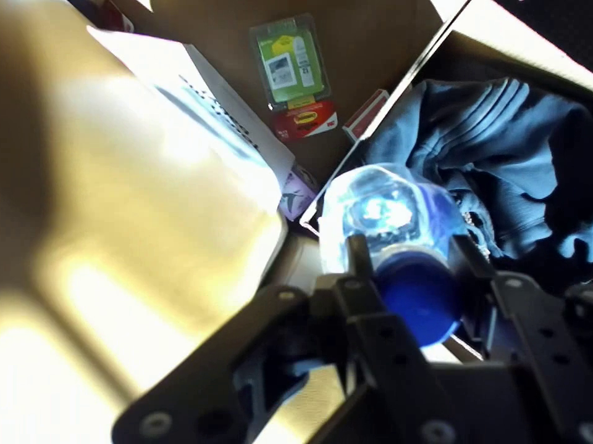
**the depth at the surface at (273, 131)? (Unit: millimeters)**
716

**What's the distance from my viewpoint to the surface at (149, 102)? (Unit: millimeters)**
482

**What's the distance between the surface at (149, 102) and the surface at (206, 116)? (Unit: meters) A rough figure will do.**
0.06

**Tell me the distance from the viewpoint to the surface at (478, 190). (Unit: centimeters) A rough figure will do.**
55

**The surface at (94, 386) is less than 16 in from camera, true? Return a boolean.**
true

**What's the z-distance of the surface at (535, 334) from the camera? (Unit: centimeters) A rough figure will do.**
10

